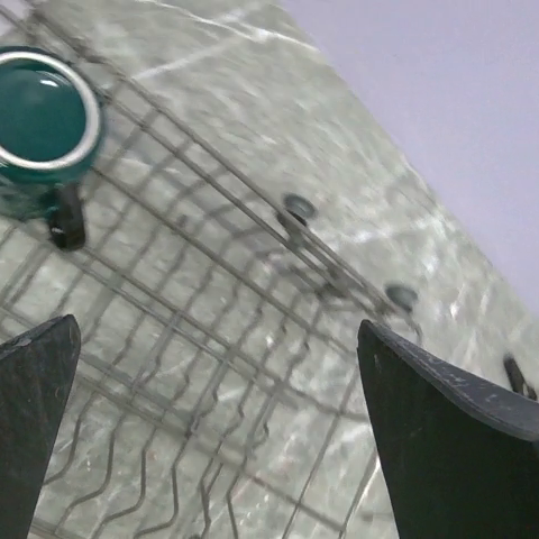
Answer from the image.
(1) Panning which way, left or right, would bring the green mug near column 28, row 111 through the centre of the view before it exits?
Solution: Left
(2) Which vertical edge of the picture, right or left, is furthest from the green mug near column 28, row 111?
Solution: Right
